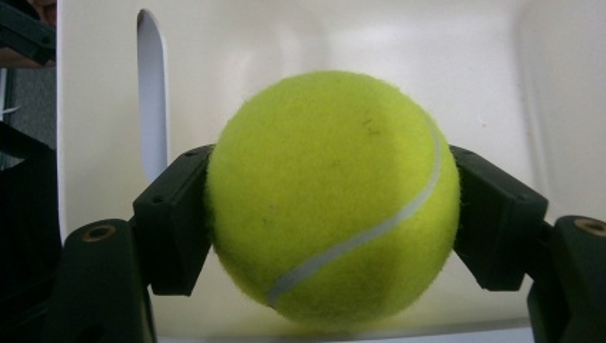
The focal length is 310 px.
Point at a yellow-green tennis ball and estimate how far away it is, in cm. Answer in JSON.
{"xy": [333, 182], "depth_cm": 6.7}
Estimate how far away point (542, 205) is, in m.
0.069
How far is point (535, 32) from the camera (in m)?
0.223
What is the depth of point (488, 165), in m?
0.087
